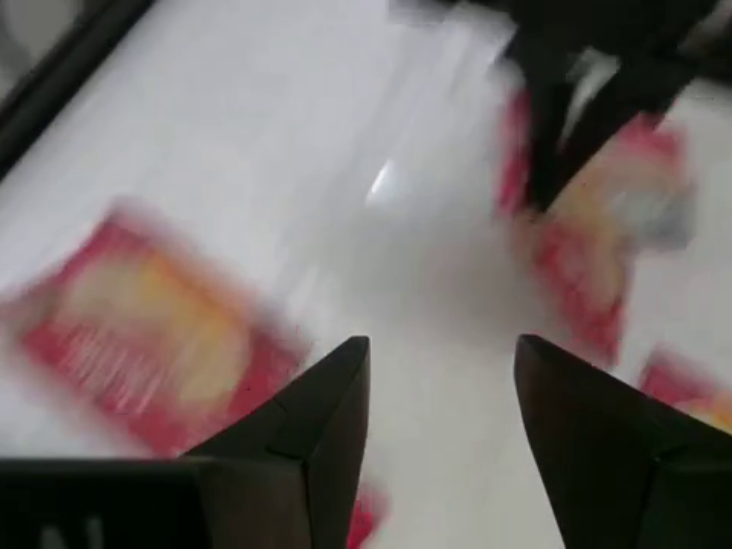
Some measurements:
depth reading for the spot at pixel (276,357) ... 29.5 cm
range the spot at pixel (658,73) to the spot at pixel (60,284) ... 31.9 cm
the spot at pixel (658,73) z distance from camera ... 18.5 cm
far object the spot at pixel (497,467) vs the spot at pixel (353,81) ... The spot at pixel (353,81)
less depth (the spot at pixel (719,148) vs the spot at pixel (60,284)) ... The spot at pixel (60,284)
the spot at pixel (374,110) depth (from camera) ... 37.8 cm
